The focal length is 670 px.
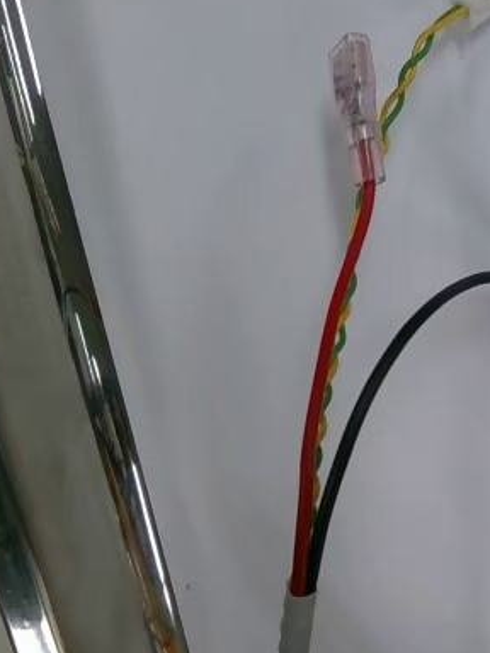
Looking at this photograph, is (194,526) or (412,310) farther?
(194,526)

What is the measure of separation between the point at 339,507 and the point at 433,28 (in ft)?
0.322

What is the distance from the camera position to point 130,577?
6.04 inches

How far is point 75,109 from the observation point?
0.139 metres

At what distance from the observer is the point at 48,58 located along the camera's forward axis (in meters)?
0.137

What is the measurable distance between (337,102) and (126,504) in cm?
9.7

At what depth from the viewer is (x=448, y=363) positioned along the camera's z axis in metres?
0.135

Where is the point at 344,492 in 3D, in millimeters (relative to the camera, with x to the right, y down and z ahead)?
(22, 37, 147)

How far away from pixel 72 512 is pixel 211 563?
1.46 inches

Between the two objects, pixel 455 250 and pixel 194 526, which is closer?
pixel 455 250

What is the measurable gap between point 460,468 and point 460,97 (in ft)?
0.245

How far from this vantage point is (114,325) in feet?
0.484

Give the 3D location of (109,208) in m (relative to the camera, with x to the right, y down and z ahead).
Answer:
(-0.027, -0.024, 0.142)

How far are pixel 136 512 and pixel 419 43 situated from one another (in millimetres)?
115

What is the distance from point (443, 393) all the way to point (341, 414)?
2.2 centimetres

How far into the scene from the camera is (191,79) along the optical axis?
133mm

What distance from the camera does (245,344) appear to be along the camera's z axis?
0.143 m

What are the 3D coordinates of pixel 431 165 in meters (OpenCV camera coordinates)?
(0.035, -0.030, 0.128)

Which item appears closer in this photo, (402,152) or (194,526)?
(402,152)

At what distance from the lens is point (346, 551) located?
0.150 meters

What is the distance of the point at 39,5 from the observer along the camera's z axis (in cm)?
13.5
